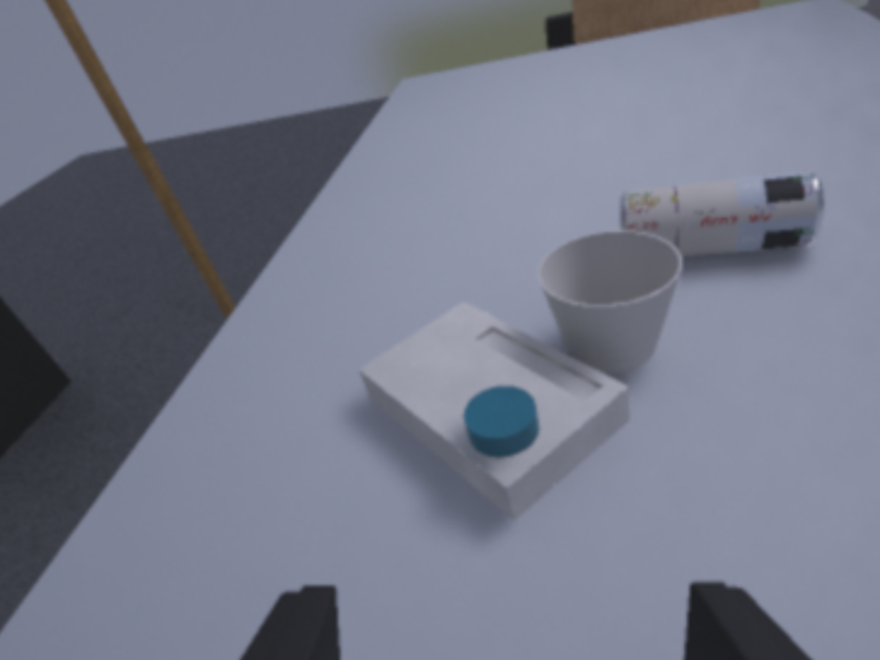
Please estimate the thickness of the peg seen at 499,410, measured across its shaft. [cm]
3.9
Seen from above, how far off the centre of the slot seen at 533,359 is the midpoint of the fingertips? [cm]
22.4
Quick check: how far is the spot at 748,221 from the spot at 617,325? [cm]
15.6
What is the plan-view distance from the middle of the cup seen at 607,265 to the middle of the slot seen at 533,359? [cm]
6.4
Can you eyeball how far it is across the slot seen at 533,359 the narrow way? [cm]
1.6
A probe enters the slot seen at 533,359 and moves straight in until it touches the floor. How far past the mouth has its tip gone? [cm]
0.5
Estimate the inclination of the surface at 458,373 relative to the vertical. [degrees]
90
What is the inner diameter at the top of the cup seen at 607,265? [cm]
8.2
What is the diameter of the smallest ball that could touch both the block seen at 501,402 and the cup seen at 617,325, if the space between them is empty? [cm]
1.2
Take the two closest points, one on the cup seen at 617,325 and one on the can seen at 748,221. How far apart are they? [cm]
5.2
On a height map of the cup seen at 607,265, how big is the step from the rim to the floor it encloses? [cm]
6.1
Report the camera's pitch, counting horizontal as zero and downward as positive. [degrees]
35
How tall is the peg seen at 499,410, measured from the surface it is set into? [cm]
1.5
